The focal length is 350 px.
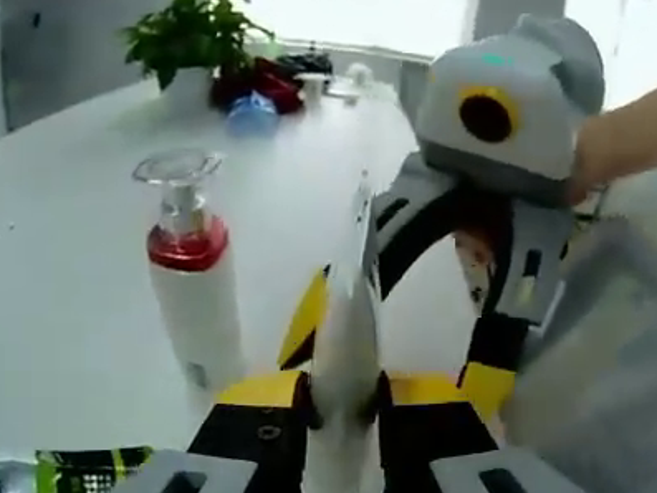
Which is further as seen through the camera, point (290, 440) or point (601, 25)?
point (601, 25)

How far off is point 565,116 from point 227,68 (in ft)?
3.012

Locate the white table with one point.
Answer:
[17, 278]

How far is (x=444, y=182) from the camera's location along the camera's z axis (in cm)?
16.7

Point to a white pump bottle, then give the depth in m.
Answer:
[191,295], 0.162 m

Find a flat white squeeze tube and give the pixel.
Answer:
(345,311)

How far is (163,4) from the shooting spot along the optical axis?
67.94 inches

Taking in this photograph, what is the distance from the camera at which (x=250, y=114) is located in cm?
69.4

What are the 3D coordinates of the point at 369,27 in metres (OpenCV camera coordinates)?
(0.258, -1.353, 1.857)

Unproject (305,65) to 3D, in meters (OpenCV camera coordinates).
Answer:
(-0.097, -0.745, 1.307)

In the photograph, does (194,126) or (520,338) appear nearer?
(520,338)

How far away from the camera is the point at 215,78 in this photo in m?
0.854

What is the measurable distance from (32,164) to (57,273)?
1.391ft

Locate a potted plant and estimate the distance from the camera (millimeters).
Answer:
(191,38), 672 millimeters

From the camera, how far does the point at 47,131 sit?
687 millimetres

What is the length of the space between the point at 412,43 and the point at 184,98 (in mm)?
1681

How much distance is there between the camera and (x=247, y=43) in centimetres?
80.8

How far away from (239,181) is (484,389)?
1.528ft

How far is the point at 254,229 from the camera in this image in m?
0.410

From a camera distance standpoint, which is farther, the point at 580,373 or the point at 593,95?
the point at 580,373

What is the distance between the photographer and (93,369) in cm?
21.8
